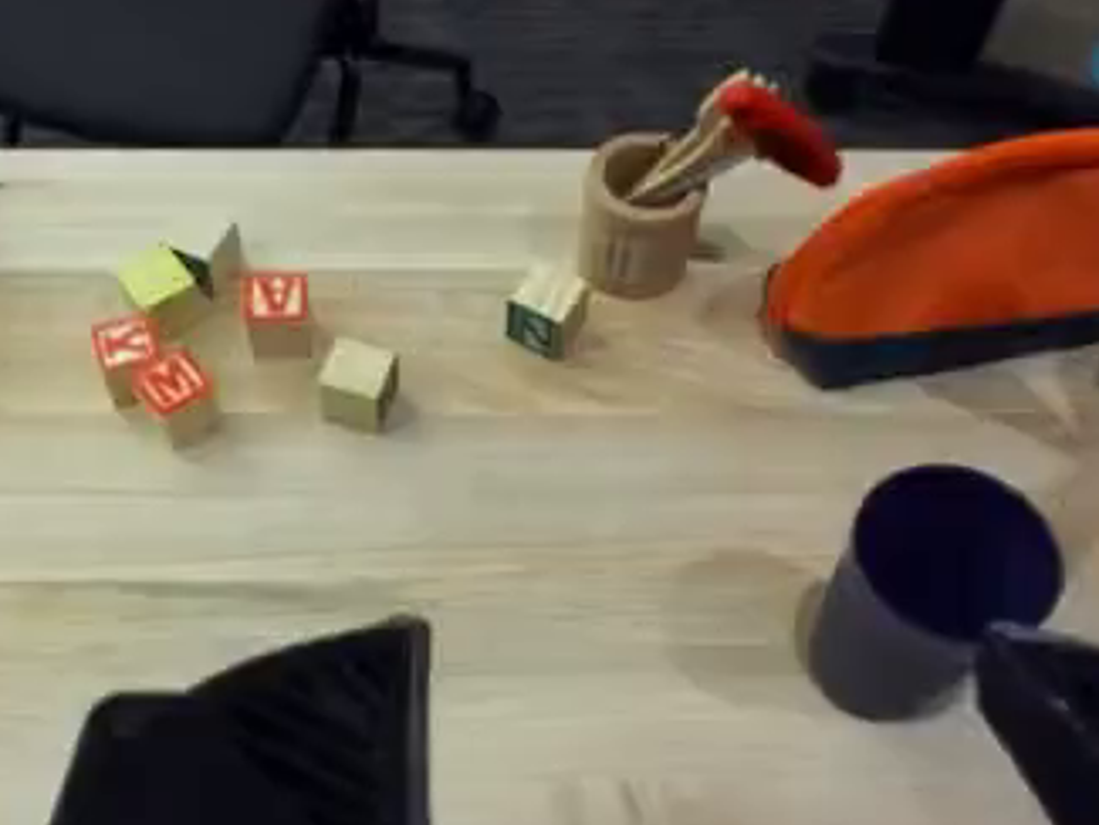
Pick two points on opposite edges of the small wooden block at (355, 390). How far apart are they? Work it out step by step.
Actual span ≈ 3.8 cm
Edges: (346, 423), (369, 345)
Span in the image = √((369 − 346)² + (423 − 345)²) = 81 px
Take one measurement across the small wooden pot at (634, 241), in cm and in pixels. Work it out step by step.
Actual span ≈ 5.6 cm
Edges: (582, 209), (697, 220)
Span in the image = √((697 − 582)² + (220 − 209)²) = 116 px
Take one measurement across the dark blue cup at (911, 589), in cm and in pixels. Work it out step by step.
Actual span ≈ 11.0 cm
Edges: (810, 668), (1026, 501)
Span in the image = √((1026 − 810)² + (668 − 501)²) = 273 px
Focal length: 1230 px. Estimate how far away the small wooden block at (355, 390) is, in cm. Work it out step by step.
Distance = focal length × actual span / span in the image = 1230 × 3.8 / 81 = 57.7 cm
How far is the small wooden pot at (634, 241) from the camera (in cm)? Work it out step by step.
Distance = focal length × actual span / span in the image = 1230 × 5.6 / 116 = 59.4 cm
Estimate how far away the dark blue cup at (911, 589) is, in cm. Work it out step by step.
Distance = focal length × actual span / span in the image = 1230 × 11.0 / 273 = 49.6 cm
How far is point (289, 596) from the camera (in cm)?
55.6
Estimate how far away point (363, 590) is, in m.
0.557
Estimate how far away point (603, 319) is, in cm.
63.3
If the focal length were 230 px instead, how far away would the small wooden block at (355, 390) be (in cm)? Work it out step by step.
Distance = focal length × actual span / span in the image = 230 × 3.8 / 81 = 10.8 cm
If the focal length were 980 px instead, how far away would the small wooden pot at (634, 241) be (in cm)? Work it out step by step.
Distance = focal length × actual span / span in the image = 980 × 5.6 / 116 = 47.3 cm
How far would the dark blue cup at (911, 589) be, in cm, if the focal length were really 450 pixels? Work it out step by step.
Distance = focal length × actual span / span in the image = 450 × 11.0 / 273 = 18.1 cm
